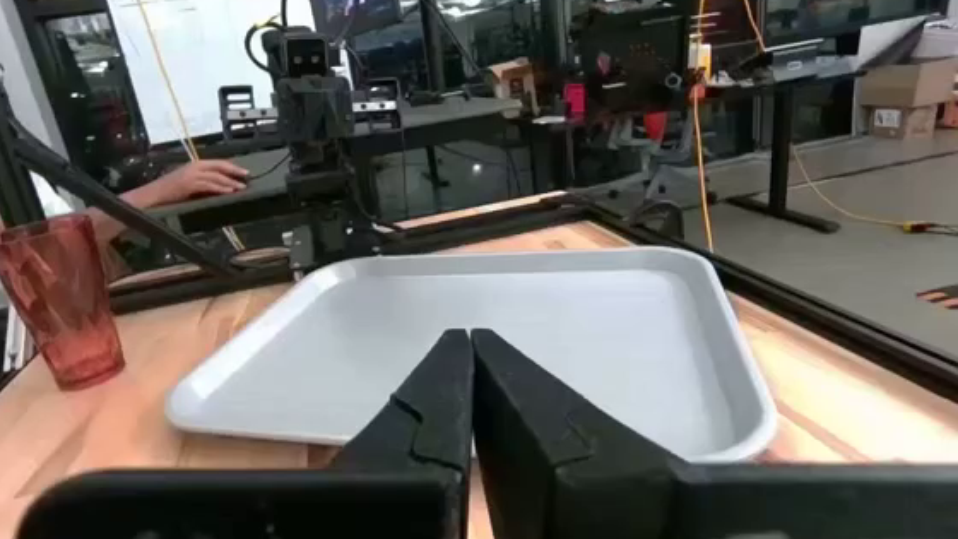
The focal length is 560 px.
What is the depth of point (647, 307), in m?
0.526
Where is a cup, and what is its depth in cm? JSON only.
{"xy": [43, 254], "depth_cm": 50.1}
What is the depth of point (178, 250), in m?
0.739
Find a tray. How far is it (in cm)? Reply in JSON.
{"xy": [618, 315], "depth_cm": 52.0}
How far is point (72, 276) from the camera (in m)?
0.519
